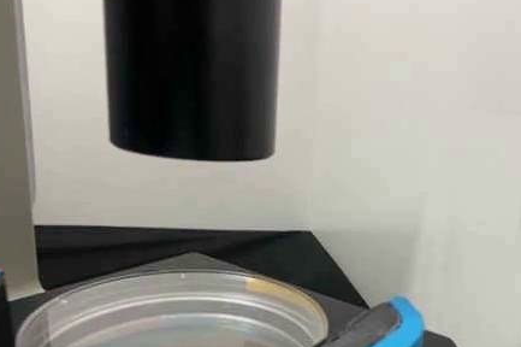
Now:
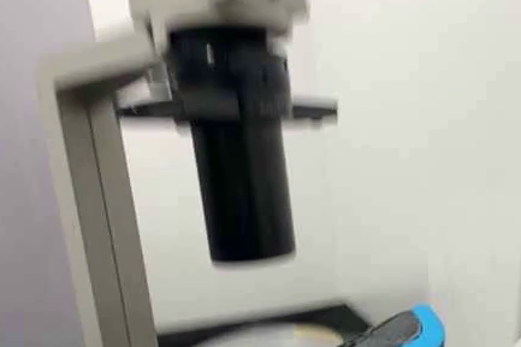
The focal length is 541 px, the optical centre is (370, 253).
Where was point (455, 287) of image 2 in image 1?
[457, 244]
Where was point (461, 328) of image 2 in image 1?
[454, 295]
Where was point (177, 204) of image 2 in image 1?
hidden
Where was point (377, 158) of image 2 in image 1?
[381, 65]
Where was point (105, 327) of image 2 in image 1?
out of view
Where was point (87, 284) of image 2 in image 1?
out of view
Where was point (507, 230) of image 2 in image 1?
out of view
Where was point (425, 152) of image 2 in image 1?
[452, 65]
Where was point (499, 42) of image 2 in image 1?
out of view
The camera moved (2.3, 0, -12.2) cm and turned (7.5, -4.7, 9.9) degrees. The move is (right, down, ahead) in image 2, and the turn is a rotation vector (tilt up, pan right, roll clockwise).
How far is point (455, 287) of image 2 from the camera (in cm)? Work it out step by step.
Match in image 1: (457, 244)
Lens distortion: small
Without the rotation = (457, 244) rotated by (-7.5, 4.7, -9.9) degrees = (507, 296)
Shift in x = 507 - 455 = 52 px
Pixels from centre = 507 - 370 = 137 px
Depth = (focal length * move right - pixels from centre * move ahead) / shift = (541 * 2.3 - 137 * (-12.2)) / 52 = (1244.3 - (-1671.4)) / 52 = 2915.7 / 52 = 56.1 cm
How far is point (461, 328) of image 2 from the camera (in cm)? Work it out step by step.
Match in image 1: (454, 295)
Lens distortion: small
Without the rotation = (454, 295) rotated by (-7.5, 4.7, -9.9) degrees = (514, 349)
Shift in x = 514 - 461 = 53 px
Pixels from centre = 514 - 370 = 144 px
Depth = (focal length * move right - pixels from centre * move ahead) / shift = (541 * 2.3 - 144 * (-12.2)) / 53 = (1244.3 - (-1756.8)) / 53 = 3001.1 / 53 = 56.6 cm
